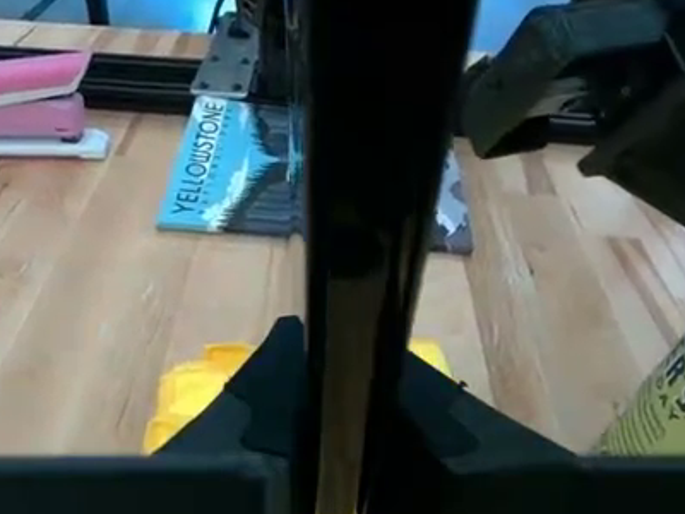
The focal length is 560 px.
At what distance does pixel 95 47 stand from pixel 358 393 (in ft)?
2.048

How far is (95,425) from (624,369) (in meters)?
0.287

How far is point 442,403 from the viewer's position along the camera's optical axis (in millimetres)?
72

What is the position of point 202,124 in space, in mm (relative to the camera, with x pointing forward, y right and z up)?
(459, -119, 112)

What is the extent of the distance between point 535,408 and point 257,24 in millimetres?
356

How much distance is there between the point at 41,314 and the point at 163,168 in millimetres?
164

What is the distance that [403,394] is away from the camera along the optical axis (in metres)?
0.076

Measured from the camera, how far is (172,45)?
591 millimetres

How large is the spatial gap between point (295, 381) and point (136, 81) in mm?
497

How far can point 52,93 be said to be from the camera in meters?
0.395

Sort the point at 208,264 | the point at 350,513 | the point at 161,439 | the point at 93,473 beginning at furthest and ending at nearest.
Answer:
the point at 208,264 → the point at 161,439 → the point at 350,513 → the point at 93,473

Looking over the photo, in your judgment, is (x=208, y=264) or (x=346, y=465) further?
(x=208, y=264)

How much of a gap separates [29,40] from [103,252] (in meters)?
0.368

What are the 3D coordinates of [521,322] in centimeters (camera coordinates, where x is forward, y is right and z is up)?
(34.4, 10.5, -3.9)

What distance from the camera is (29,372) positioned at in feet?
0.928

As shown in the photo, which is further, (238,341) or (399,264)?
(238,341)

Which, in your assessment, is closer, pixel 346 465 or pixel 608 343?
pixel 346 465

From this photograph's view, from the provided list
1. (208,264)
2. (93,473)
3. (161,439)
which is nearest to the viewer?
(93,473)

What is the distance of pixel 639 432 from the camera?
216 millimetres

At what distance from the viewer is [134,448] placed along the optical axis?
0.852ft

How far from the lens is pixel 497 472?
0.052 metres

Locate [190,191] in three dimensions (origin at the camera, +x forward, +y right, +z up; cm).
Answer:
(40.5, -11.4, 4.9)

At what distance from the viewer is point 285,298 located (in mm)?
344
